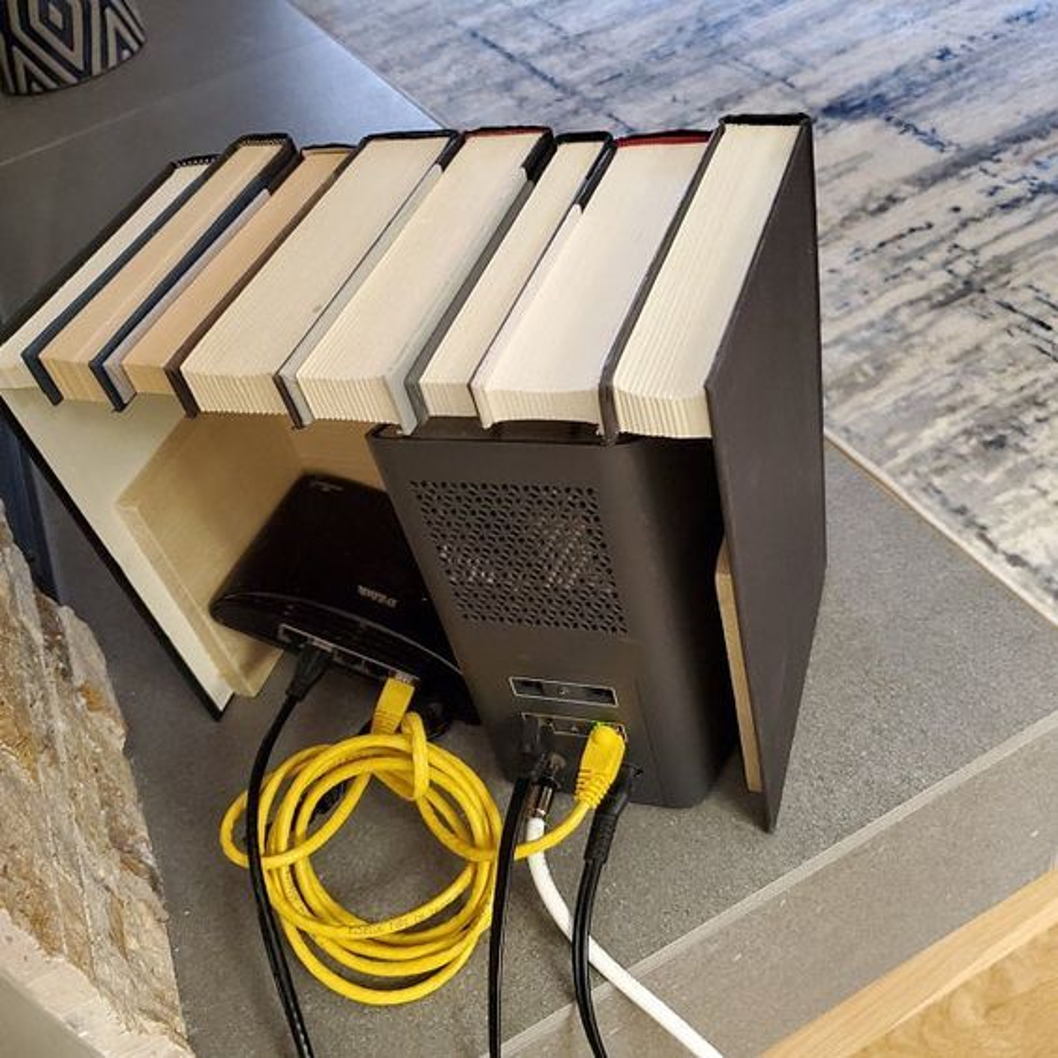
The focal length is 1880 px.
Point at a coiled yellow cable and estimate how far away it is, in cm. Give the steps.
Location: (441, 815)
Endpoints: (280, 916), (610, 728)
Span in pixels = √((610 − 280)² + (916 − 728)²) = 380 px
Actual span ≈ 16.8 cm
Depth = focal length × actual span / span in pixels = 1880 × 16.8 / 380 = 83.1 cm
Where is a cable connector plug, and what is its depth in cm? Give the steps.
Location: (610, 815)
Endpoints: (589, 861), (631, 764)
Span in pixels = √((631 − 589)² + (861 − 764)²) = 106 px
Actual span ≈ 4.6 cm
Depth = focal length × actual span / span in pixels = 1880 × 4.6 / 106 = 81.6 cm
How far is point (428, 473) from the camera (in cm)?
71.9
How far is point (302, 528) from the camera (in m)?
0.95
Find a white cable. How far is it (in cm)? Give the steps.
Location: (608, 961)
Endpoints: (526, 824), (698, 1057)
Span in pixels = √((698 − 526)² + (1057 − 824)²) = 290 px
Actual span ≈ 12.2 cm
Depth = focal length × actual span / span in pixels = 1880 × 12.2 / 290 = 79.1 cm
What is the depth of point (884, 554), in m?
0.94
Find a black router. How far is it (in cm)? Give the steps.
Location: (344, 589)
Endpoints: (263, 528), (475, 715)
Span in pixels = √((475 − 263)² + (715 − 528)²) = 283 px
Actual span ≈ 13.6 cm
Depth = focal length × actual span / span in pixels = 1880 × 13.6 / 283 = 90.3 cm
